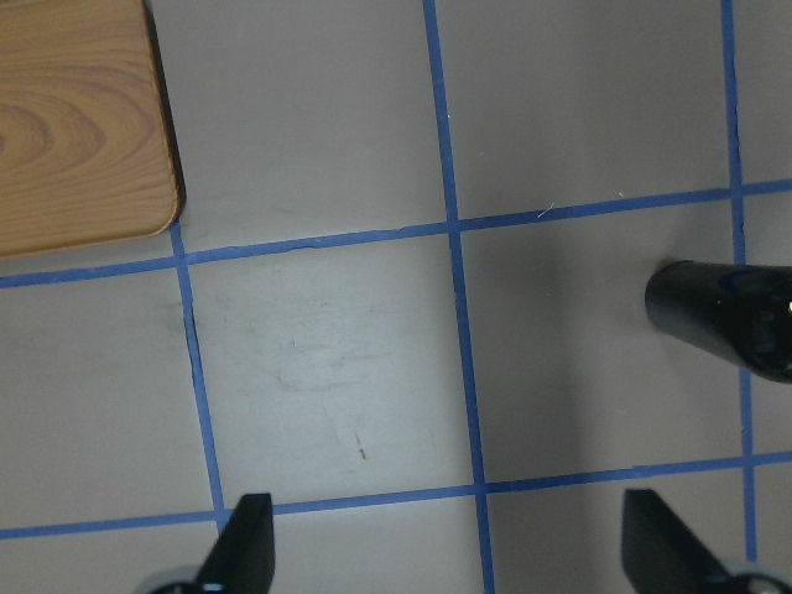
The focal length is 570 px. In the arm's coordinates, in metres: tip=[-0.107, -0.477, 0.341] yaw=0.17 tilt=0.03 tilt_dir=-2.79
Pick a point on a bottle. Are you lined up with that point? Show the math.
Bottle: at (730, 309)
Going straight down, the gripper lands at: (426, 320)
Error right in the picture ≈ 0.193 m
Error up in the picture ≈ 0.025 m
Picture right, in the arm's axes = (cos(yaw), sin(yaw)) = (cos(0.17), sin(0.17)) = (0.986, 0.169)
Picture up, in the arm's axes = (-sin(yaw), cos(yaw)) = (-0.169, 0.986)
Move = error right × picture right + error up × picture up = 0.193 × (0.986, 0.169) + 0.025 × (-0.169, 0.986) = (0.186, 0.057) m
New position = tip + move = (-0.107, -0.477) + (0.186, 0.057) = (0.079, -0.420) m
Length of the move = √(0.186² + 0.057²) = 0.195 m
Lined up (within 0.02 m)? 0.195 ≥ 0.02, so no
